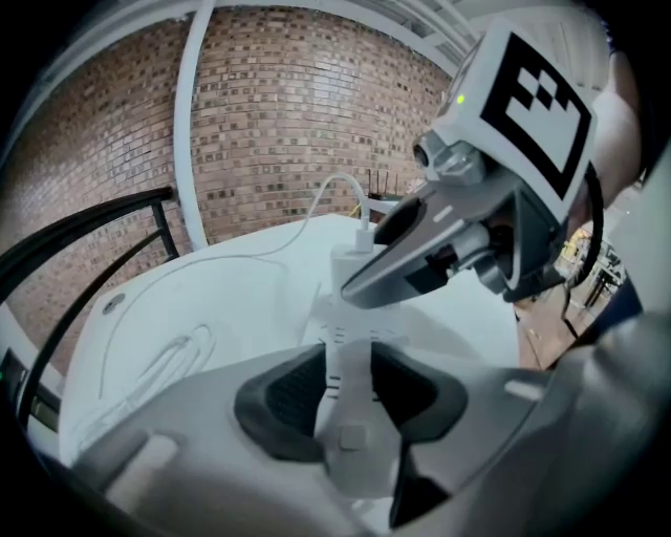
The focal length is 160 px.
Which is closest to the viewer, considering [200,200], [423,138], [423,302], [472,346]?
[423,138]

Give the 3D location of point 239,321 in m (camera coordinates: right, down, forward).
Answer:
(-0.121, 0.066, 0.163)

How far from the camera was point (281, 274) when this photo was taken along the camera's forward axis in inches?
9.86

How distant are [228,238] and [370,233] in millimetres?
1184

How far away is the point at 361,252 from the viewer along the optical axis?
0.12m

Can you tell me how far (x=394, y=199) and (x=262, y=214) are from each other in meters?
0.96

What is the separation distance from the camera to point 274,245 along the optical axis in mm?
344

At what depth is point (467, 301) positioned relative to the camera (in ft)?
0.64

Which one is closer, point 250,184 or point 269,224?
point 250,184

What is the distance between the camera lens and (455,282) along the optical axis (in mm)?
235

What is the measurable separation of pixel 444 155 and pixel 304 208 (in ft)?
3.74

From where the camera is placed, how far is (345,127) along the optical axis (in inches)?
35.96

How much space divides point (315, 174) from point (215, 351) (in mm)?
1152

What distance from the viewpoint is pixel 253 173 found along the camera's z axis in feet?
2.77

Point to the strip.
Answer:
(356, 462)

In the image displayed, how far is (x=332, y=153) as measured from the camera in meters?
0.98

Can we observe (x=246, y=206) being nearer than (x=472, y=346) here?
No

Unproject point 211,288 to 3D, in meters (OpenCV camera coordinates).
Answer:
(-0.205, 0.036, 0.207)
